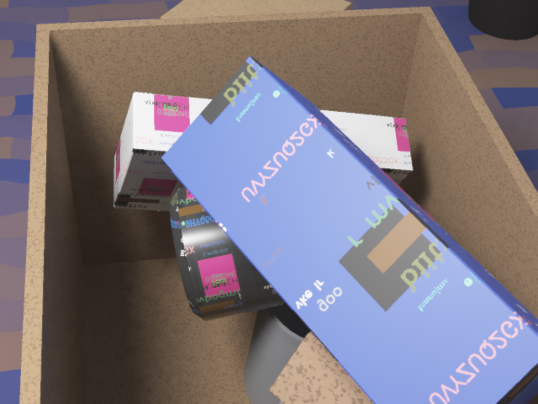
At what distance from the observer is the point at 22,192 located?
0.753 meters

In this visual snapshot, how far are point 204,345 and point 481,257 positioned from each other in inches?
8.90

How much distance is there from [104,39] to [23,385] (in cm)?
27.0

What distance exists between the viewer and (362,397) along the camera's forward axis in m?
0.427

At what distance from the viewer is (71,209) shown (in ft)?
1.990

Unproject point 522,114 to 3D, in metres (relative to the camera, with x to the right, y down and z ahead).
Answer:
(0.256, -0.088, 0.873)

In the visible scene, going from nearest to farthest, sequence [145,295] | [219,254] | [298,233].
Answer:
[298,233]
[219,254]
[145,295]

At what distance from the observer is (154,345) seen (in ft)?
2.089

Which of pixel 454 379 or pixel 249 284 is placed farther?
pixel 249 284

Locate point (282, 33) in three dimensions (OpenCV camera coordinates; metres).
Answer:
(0.009, -0.112, 0.573)

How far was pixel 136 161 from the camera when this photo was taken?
517 mm

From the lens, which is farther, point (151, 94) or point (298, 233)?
point (151, 94)

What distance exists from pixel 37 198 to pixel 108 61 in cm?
16.2

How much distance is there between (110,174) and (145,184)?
0.297ft

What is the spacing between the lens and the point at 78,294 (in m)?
0.615

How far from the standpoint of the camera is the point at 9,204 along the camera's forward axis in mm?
741

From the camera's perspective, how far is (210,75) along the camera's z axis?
58.6cm

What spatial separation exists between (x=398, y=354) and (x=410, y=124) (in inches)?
11.39

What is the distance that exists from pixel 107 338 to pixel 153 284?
0.201ft

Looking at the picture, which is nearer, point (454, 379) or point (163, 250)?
point (454, 379)

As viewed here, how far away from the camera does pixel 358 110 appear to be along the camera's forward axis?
629 mm

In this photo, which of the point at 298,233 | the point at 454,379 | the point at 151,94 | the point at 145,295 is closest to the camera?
the point at 454,379

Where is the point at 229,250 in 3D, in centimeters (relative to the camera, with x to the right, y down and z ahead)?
(-2.2, 2.7, 48.5)
